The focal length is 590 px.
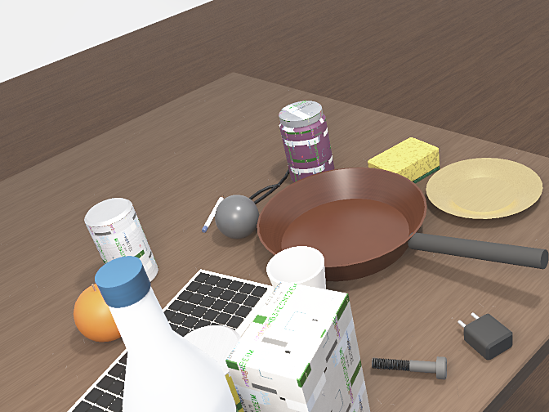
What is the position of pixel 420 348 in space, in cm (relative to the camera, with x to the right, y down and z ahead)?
(16.3, 15.9, 65.5)

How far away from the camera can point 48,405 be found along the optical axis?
706 millimetres

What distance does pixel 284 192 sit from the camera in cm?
91.0

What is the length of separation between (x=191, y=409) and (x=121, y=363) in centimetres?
34.1

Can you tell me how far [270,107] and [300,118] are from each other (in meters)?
0.39

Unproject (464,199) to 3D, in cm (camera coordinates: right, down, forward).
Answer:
(28.1, -1.0, 86.2)

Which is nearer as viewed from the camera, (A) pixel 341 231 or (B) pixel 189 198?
(A) pixel 341 231

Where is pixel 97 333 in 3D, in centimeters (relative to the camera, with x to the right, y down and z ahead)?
(-21.8, 15.7, 73.9)

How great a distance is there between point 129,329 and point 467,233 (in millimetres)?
554

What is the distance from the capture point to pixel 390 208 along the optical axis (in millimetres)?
883

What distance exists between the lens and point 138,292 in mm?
370

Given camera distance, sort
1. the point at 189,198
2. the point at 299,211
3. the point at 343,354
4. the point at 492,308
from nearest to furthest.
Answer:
the point at 343,354 → the point at 492,308 → the point at 299,211 → the point at 189,198

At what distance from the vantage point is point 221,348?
0.57 metres

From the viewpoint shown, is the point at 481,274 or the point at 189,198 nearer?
the point at 481,274

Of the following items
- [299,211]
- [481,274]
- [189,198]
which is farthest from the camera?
[189,198]

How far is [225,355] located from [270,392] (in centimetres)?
10.1

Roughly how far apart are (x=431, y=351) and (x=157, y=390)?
358 mm

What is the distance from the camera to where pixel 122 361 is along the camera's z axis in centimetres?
71.5

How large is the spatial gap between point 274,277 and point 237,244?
8.18 inches

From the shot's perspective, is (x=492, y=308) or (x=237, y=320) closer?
(x=492, y=308)

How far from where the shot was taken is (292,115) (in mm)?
935

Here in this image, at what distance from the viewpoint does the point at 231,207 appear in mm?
866

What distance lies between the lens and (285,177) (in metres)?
1.02
